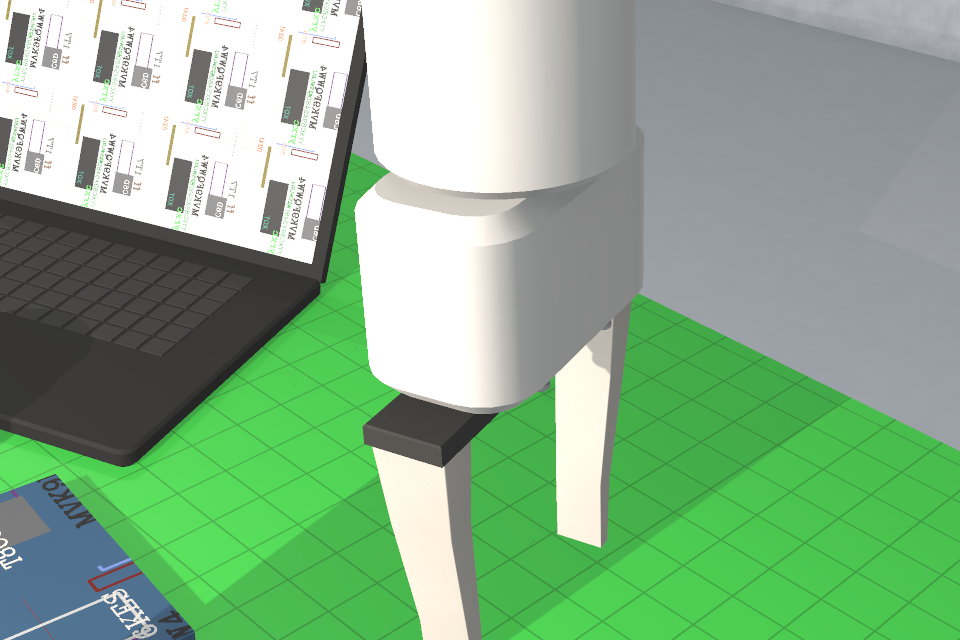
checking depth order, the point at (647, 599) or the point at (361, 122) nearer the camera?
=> The point at (647, 599)
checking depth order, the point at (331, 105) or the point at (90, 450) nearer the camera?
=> The point at (90, 450)
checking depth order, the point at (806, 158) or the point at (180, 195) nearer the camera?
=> The point at (180, 195)
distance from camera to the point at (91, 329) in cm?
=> 96.8 centimetres
